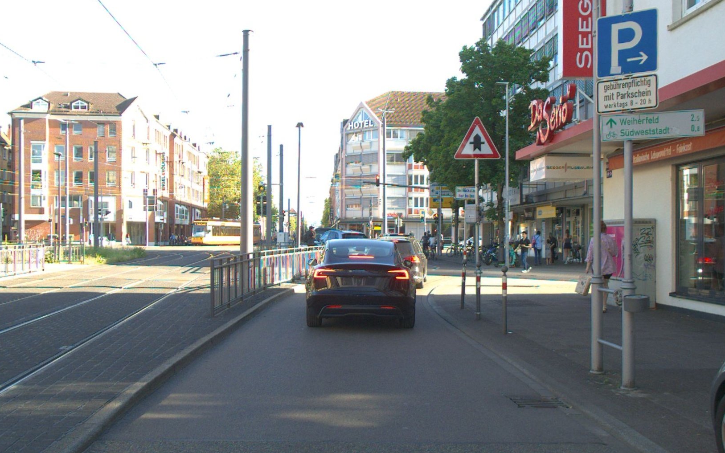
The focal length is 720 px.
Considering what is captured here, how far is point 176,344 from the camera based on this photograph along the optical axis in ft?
30.3

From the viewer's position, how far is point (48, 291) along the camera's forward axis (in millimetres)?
17495

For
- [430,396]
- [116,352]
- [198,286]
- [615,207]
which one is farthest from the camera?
[198,286]

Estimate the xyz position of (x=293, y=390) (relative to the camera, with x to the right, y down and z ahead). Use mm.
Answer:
(-680, 1554, 7095)

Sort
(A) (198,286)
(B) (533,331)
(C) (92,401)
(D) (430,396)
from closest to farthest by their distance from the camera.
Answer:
1. (C) (92,401)
2. (D) (430,396)
3. (B) (533,331)
4. (A) (198,286)

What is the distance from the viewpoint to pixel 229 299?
13.6 metres

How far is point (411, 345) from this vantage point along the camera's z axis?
10196 millimetres

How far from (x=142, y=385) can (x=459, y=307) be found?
367 inches

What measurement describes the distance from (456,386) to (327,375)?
1.48 m

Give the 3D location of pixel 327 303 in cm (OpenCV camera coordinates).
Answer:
(-55, 115, 1126)

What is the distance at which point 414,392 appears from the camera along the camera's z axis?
717 cm

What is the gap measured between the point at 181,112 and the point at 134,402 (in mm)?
20736

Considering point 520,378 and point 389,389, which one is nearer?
point 389,389

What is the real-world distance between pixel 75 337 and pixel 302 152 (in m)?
13.0

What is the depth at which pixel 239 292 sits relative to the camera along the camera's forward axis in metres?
14.5

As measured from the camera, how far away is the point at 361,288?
37.0ft

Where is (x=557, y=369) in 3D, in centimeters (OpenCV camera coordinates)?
(222, 155, 822)

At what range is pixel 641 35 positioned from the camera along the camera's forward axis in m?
7.15

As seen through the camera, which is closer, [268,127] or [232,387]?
[232,387]

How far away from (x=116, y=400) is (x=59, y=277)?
18.7 m

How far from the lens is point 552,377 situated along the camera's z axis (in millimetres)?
7773

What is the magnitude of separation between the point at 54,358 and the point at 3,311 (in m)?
5.33
